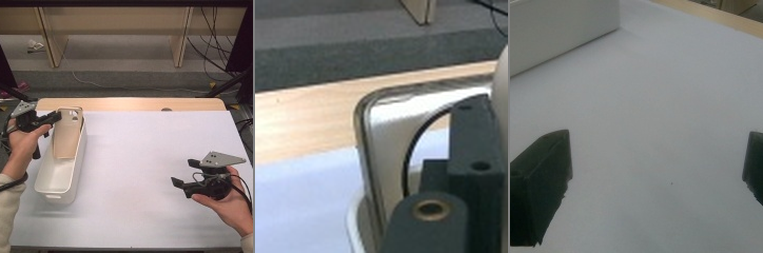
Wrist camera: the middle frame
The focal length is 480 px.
From this vantage point, how far off is point <343, 20> (m)? Number only. -> 1.805
How far away from the viewer does point <498, 18> sit (m)? Number only. -> 1.900
Is point <489, 173> or is point <277, 123> the farther one from the camera? -> point <277, 123>
Give me the depth of point <256, 125>. Report lengths in m. Number only. -> 0.363
Could you estimate how far point <389, 171> is from the camera (m)? Number only. -> 0.157
Please report the distance between the lens and point <485, 3>. Report lengths in m. Number only. -> 1.991
Point <277, 123> from point <485, 3>, distance (m)? Number only. -> 1.788
Point <498, 18> and point <343, 20>: distance (m)? Number only. -> 0.627
